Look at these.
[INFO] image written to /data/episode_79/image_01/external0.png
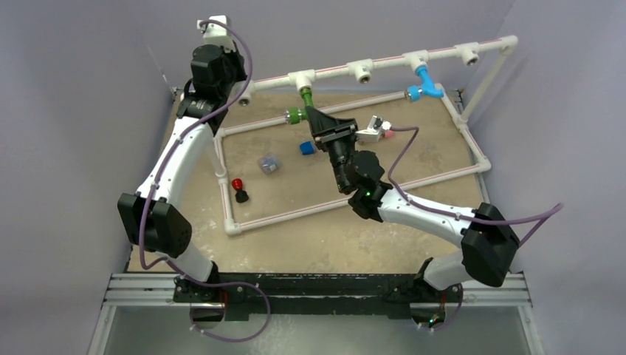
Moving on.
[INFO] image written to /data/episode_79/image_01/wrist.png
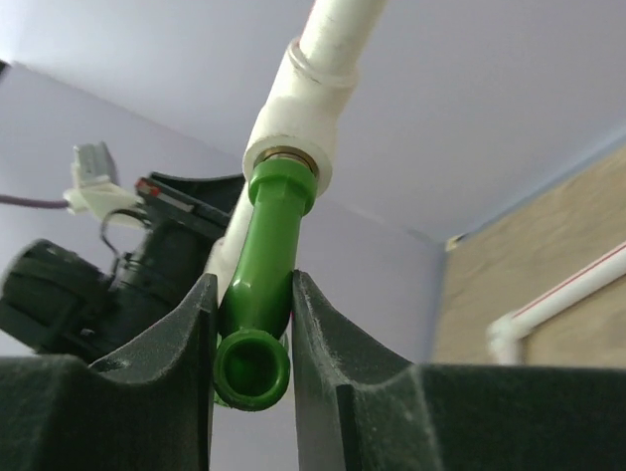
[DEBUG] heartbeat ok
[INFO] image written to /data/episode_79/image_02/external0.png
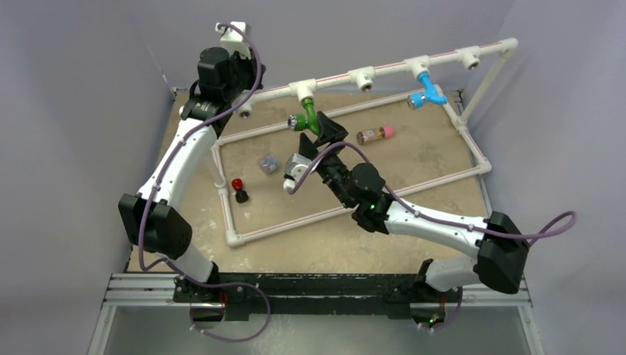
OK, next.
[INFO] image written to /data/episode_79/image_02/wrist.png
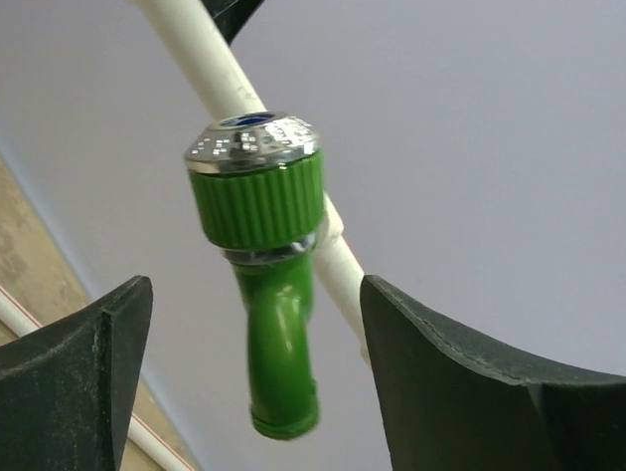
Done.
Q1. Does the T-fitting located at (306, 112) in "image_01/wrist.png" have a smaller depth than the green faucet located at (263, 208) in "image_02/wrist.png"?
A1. No.

